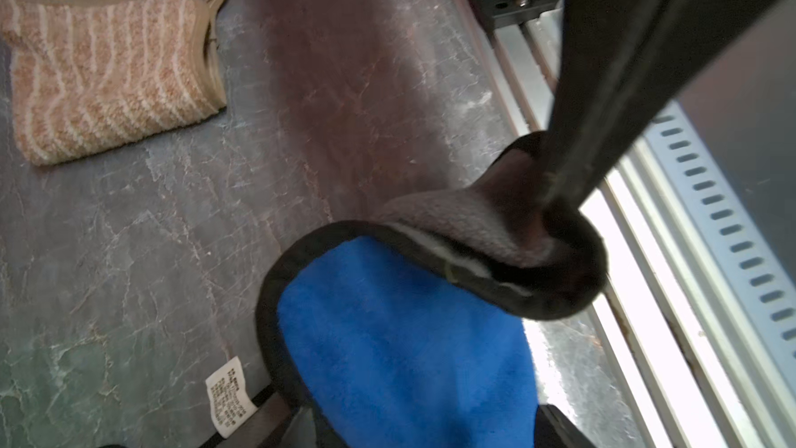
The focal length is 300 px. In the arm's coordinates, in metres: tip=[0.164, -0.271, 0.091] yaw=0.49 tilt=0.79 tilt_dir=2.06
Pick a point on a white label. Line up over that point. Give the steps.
White label: at (231, 407)
Where the gripper would land: (425, 391)
Offset right in the image ≈ -0.110 m
Offset up in the image ≈ -0.006 m
Image right, in the arm's axes = (cos(yaw), sin(yaw)) = (cos(0.49), sin(0.49)) = (0.882, 0.471)
Image up, in the arm's axes = (-sin(yaw), cos(yaw)) = (-0.471, 0.882)
Move = offset right × image right + offset up × image up = -0.110 × (0.882, 0.471) + (-0.006) × (-0.471, 0.882) = (-0.094, -0.057) m
Goal = tip + move = (0.164, -0.271) + (-0.094, -0.057) = (0.070, -0.328) m
Length of the move = √((-0.094)² + (-0.057)²) = 0.110 m
Lined up before moving (within 0.02 m)? 0.110 ≥ 0.02, so no
